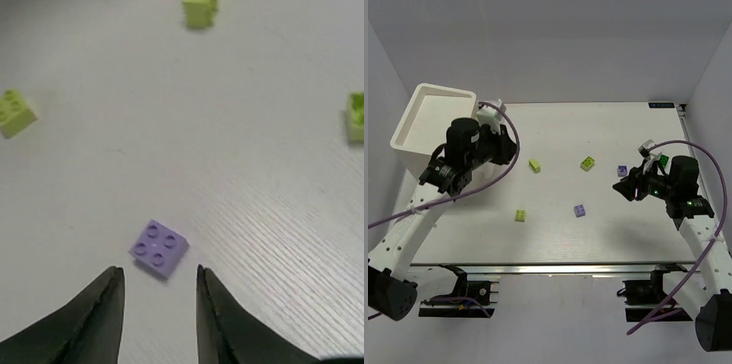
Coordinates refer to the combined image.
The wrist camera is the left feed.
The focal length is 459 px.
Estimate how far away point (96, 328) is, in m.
0.096
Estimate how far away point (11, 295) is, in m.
0.372
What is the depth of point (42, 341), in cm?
8.5
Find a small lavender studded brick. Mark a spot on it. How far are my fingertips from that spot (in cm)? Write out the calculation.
Where the fingertips would meet: at (159, 278), depth ≈ 14.9 cm
Small lavender studded brick: at (161, 246), depth ≈ 33.9 cm
Forward = object depth - fingertip depth = 33.9 - 14.9 = 19.0 cm
Right of the fingertips ≈ -0.7 cm
Down from the fingertips ≈ -0.2 cm
Straight-line distance = √(forward² + right² + down²) = √(19.0² + (-0.7)² + (-0.2)²) = 19.0 cm
